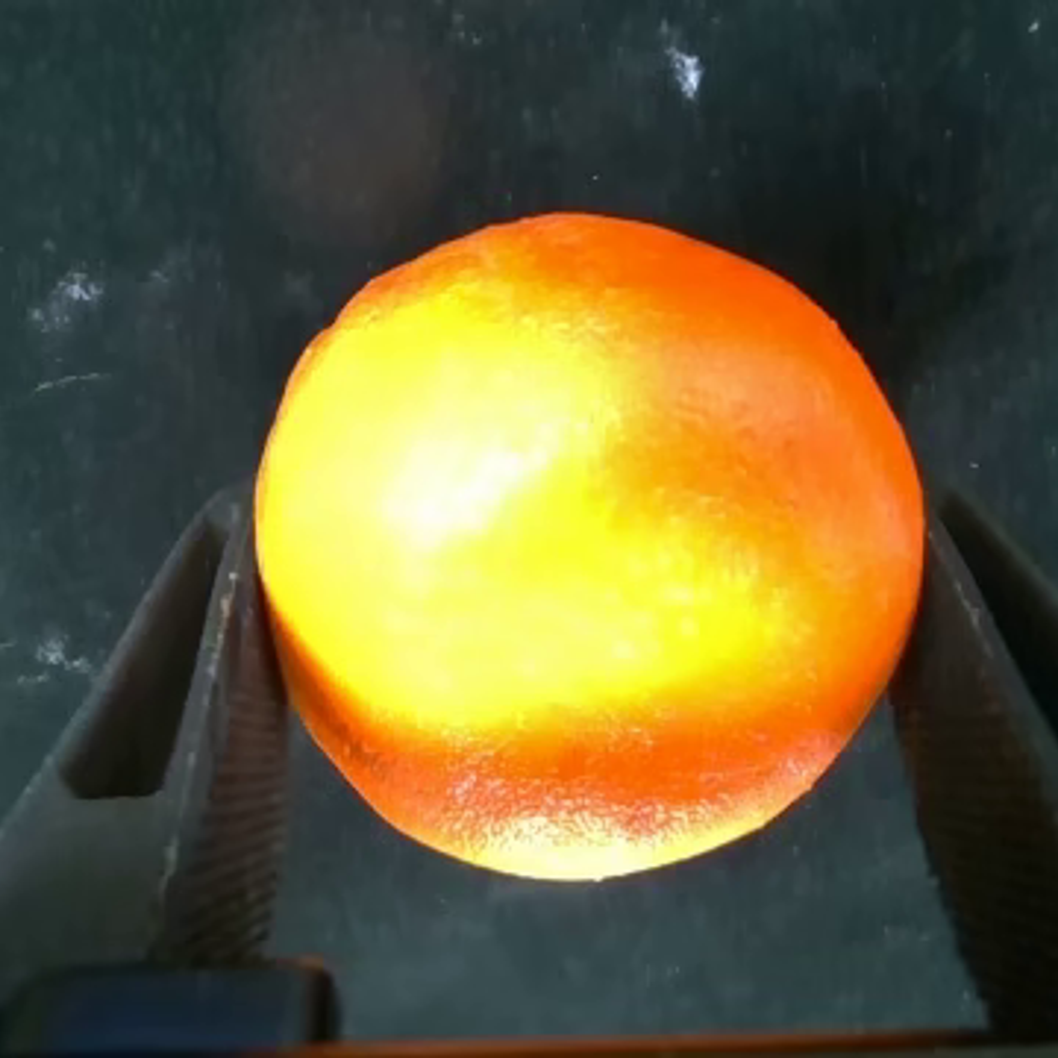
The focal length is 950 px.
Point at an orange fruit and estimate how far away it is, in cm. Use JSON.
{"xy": [592, 495], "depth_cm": 8.1}
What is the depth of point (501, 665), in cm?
8.5
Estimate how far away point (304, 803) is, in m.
0.159
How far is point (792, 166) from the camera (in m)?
0.121
